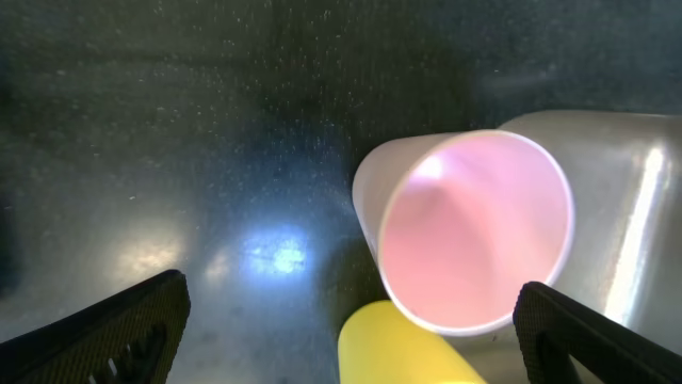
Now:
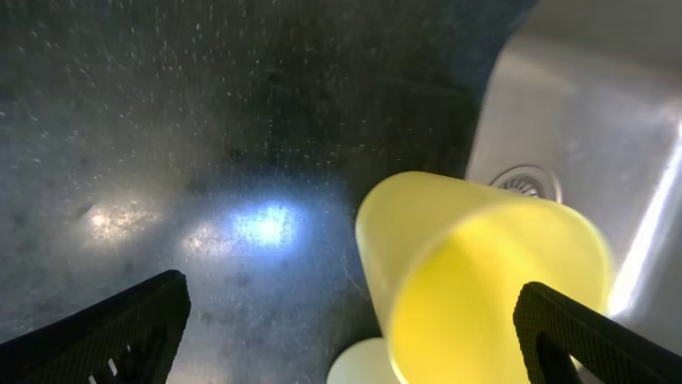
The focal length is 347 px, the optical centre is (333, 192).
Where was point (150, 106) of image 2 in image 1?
hidden
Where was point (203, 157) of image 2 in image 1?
[207, 319]
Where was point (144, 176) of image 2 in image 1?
hidden
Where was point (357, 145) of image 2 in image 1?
[332, 287]
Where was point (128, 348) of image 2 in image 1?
on the gripper
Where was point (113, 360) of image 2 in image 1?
on the gripper
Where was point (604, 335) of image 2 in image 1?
on the gripper
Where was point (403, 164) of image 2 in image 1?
[372, 294]
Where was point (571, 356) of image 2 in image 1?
on the gripper
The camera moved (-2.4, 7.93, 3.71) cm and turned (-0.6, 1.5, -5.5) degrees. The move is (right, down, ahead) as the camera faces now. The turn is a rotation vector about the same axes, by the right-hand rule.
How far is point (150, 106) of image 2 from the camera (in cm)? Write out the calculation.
Match in image 1: hidden, so can't triangulate
Estimated depth ≈ 14.8 cm
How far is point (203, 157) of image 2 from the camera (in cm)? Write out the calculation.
Match in image 1: (207, 319)
Lens distortion: small
With the camera's turn undone = (207, 319) rotated by (0.6, -1.5, 5.5) degrees = (186, 303)
Shift in y = 303 - 157 = 146 px
Pixels from centre = 303 - 192 = 111 px
Depth = (focal length · move down - pixels from centre · move ahead) / shift = (347 · 7.93 - 111 · 3.71) / 146 = (2751.71 - 411.81) / 146 = 2339.9 / 146 = 16.0 cm
